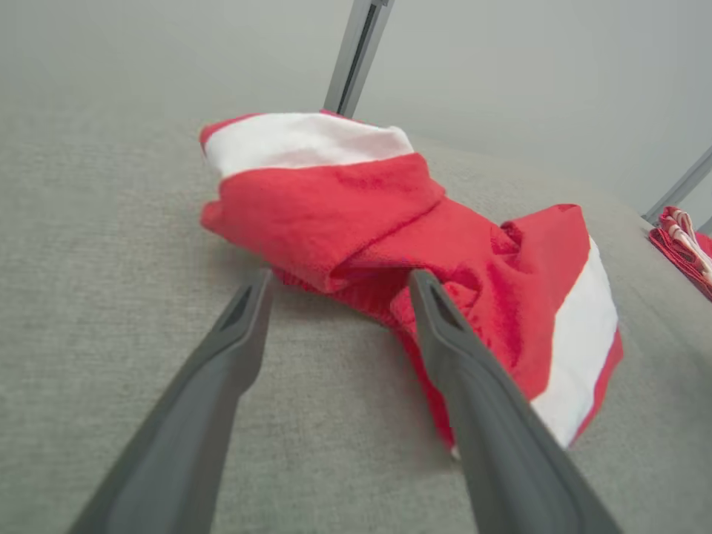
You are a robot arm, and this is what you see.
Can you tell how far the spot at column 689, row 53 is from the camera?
about 78.1 centimeters
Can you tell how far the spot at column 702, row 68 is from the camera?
about 81.1 centimeters
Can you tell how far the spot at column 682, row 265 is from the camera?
about 42.1 centimeters
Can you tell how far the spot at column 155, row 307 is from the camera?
about 15.7 centimeters
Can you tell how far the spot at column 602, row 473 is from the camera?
about 17.9 centimeters
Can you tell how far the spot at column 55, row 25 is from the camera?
about 51.0 centimeters
